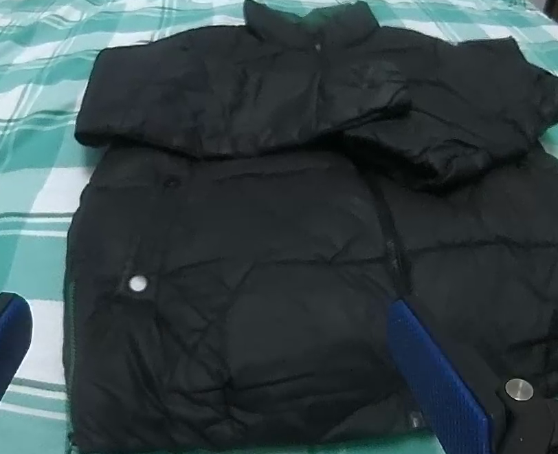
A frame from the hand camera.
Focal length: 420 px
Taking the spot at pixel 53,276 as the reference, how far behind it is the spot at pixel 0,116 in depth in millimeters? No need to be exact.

138 millimetres.

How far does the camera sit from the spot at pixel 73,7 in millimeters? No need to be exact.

726 millimetres.

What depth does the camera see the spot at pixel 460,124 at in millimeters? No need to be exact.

443 millimetres.

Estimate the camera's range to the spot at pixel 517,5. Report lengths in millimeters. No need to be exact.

809 millimetres.

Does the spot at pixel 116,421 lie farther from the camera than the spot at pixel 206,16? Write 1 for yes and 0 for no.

0

